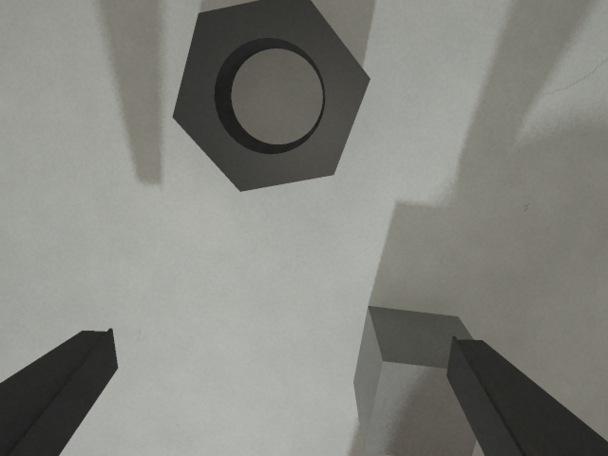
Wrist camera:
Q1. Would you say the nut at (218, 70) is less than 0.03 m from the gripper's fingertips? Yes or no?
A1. No.

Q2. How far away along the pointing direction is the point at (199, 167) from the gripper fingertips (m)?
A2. 0.032 m.

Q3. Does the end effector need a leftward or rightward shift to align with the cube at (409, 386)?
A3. Right.

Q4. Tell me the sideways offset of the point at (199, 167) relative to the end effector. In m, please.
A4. Left 0.024 m.

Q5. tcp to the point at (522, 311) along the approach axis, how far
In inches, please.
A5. 1.2 in.

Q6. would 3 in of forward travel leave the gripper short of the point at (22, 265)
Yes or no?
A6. No.

